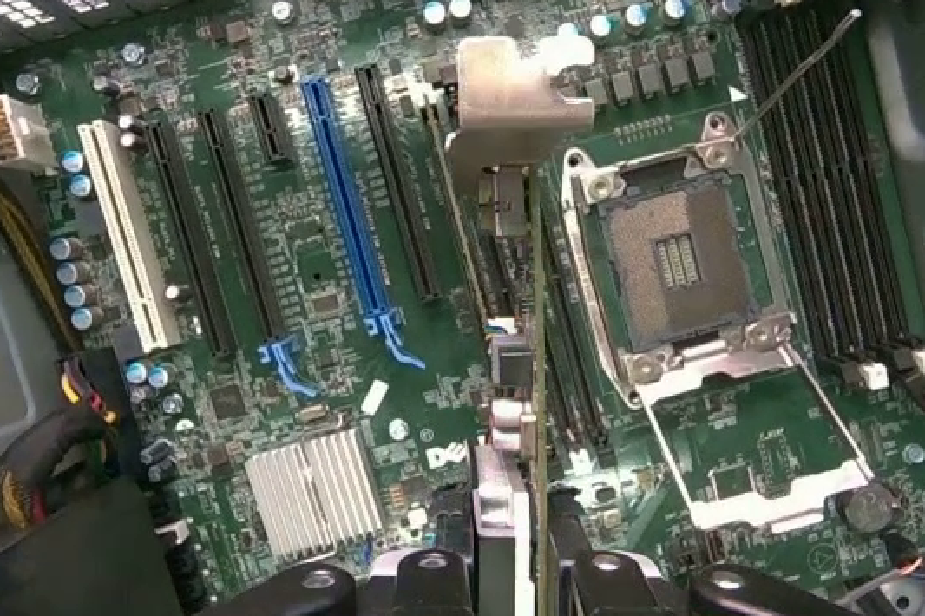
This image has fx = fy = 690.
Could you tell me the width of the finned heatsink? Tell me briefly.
44 mm, roughly.

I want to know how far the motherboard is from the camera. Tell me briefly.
263 mm, roughly.

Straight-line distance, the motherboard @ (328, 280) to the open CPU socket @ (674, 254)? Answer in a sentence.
It's about 133 mm.

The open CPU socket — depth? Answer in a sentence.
I'd estimate 261 mm.

